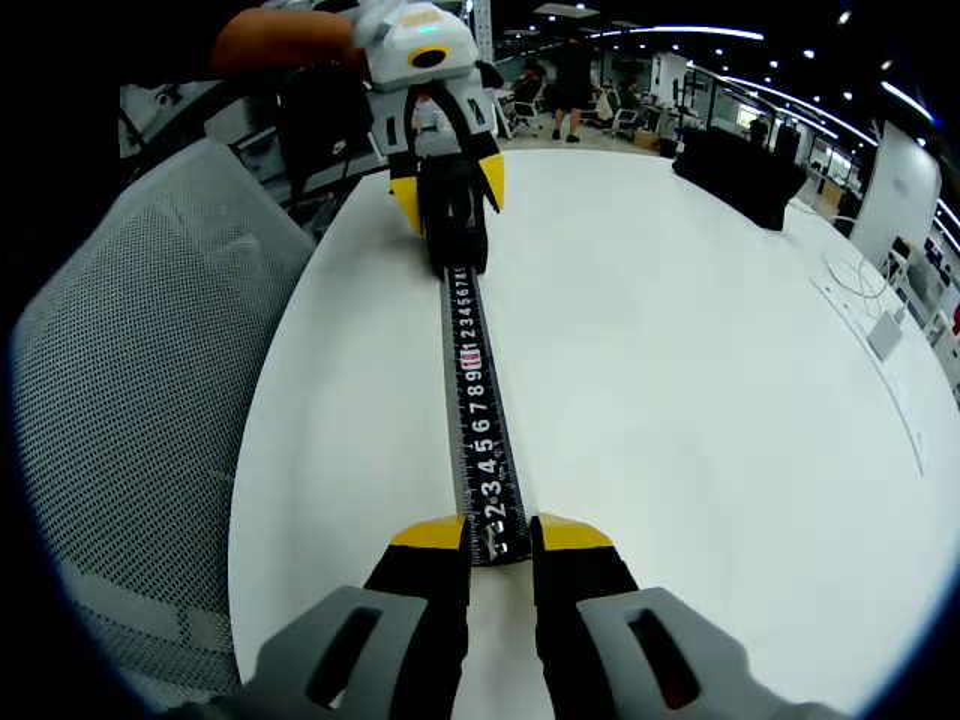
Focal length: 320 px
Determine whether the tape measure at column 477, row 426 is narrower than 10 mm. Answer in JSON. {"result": false}
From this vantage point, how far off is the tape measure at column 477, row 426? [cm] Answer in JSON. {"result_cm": 14}
